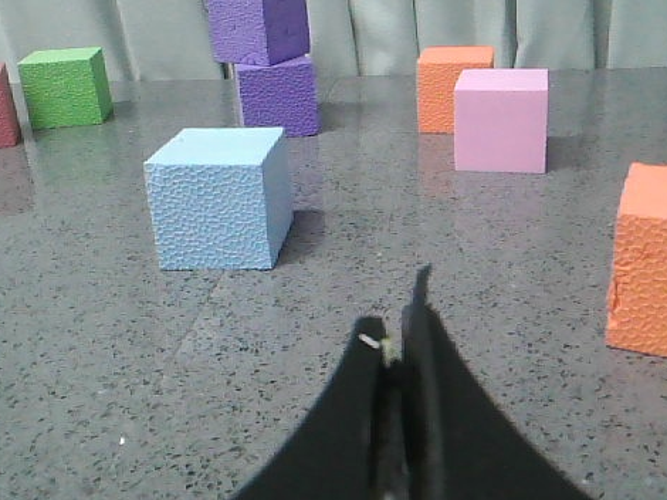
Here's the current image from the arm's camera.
If this image were projected onto a see-through screen, is the pink cube near (498, 104) on the right or left for viewers behind the screen? left
Without any mirroring error, which side of the gripper does the pink cube near (498, 104) show up on in the camera image, right or left? right
